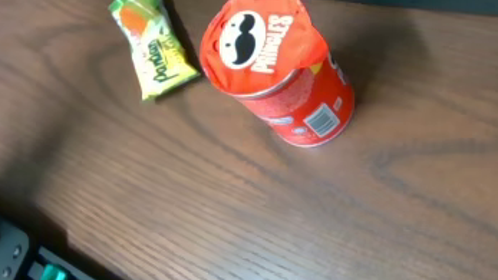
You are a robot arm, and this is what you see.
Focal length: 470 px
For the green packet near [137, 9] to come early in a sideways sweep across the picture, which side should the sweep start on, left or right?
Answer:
left
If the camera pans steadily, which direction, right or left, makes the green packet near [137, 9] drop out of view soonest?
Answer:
right
